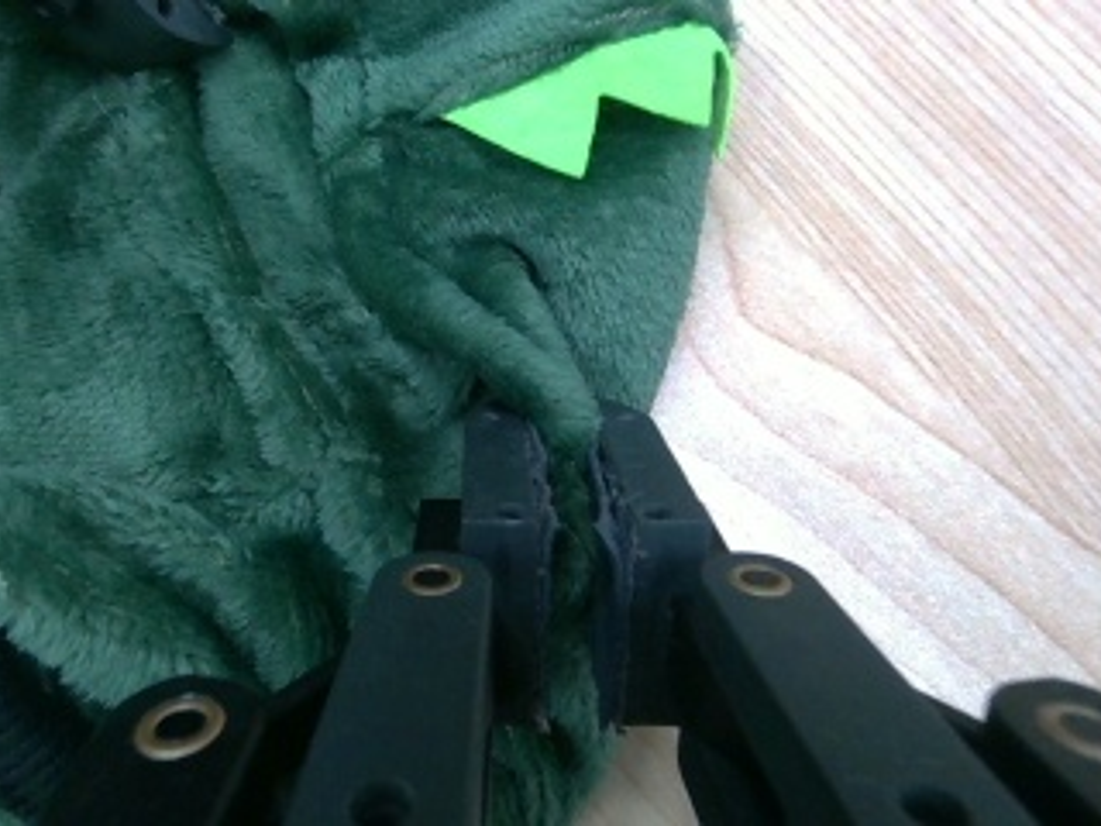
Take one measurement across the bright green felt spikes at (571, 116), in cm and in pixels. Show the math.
True span: about 3.3 cm
Endpoints: (483, 140), (732, 73)
Span in pixels = sqrt((732 - 483)^2 + (140 - 73)^2) = 258 px
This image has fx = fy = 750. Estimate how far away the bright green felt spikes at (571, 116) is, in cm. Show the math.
Depth = focal length * true span / span in pixels = 750 * 3.3 / 258 = 9.6 cm
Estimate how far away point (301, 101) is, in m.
0.105
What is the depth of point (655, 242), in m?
0.094
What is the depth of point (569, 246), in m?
0.091
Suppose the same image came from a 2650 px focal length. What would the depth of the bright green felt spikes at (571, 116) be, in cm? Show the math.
Depth = focal length * true span / span in pixels = 2650 * 3.3 / 258 = 33.9 cm
